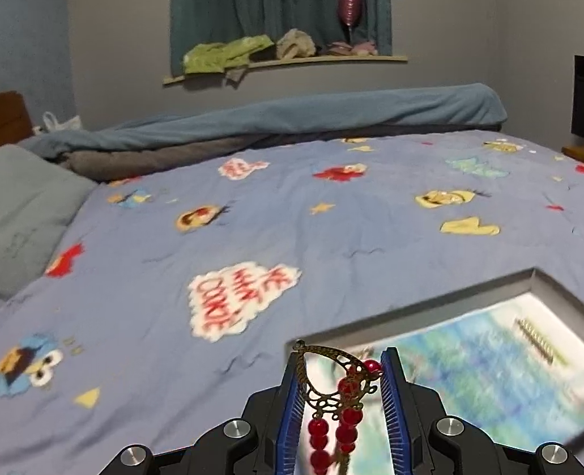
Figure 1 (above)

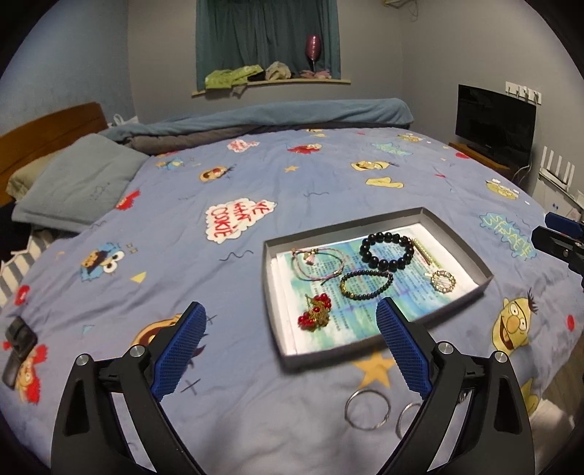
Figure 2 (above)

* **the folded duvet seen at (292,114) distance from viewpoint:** 106.4 centimeters
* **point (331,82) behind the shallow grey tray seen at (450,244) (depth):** 158.7 centimeters
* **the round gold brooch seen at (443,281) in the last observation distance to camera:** 26.4 centimeters
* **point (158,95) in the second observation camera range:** 158.6 centimeters
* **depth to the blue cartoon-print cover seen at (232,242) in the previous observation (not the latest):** 57.0 centimeters
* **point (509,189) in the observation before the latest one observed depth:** 63.3 centimeters
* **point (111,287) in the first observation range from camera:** 48.7 centimeters
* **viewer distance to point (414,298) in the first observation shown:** 37.8 centimeters
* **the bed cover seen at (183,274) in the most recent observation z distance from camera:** 32.7 centimeters
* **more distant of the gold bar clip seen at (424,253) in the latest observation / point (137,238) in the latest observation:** point (137,238) in the latest observation
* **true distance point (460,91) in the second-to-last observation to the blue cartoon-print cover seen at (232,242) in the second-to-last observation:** 111.7 centimeters
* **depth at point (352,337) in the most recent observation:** 22.9 centimeters
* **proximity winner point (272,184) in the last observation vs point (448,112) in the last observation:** point (272,184) in the last observation
